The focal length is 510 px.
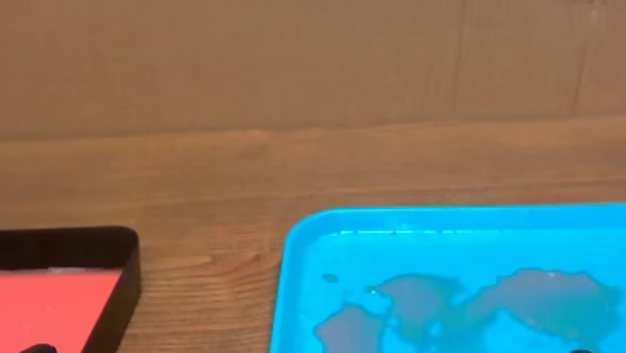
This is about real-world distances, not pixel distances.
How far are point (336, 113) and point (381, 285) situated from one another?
307 millimetres

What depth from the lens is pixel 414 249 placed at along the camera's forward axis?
391mm

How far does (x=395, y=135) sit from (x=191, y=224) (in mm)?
263

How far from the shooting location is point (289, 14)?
57.0 cm

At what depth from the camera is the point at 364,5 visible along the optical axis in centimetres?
56.4

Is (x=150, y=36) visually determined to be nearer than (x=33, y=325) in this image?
No

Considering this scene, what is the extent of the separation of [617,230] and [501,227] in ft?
0.294

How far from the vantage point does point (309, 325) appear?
1.066 ft

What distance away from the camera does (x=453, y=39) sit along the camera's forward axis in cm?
58.0

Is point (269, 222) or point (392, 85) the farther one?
point (392, 85)

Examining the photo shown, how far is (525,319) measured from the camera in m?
0.321

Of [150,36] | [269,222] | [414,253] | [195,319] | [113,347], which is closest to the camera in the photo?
[113,347]

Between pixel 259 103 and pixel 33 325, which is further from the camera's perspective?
pixel 259 103

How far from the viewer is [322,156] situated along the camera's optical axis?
1.793 feet

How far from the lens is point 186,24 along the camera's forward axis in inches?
22.64

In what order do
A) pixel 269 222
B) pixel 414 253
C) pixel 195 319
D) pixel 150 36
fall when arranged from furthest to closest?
pixel 150 36, pixel 269 222, pixel 414 253, pixel 195 319

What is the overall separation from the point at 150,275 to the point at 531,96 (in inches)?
18.83

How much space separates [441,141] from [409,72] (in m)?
0.093

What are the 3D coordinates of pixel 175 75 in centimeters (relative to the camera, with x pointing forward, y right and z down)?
(60.1, -16.2, -11.8)

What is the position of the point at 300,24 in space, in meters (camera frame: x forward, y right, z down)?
(0.574, -0.014, -0.170)

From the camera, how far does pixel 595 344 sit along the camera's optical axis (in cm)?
30.1

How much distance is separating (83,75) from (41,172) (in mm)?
131

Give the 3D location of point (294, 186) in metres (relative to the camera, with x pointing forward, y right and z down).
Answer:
(0.491, -0.018, 0.010)
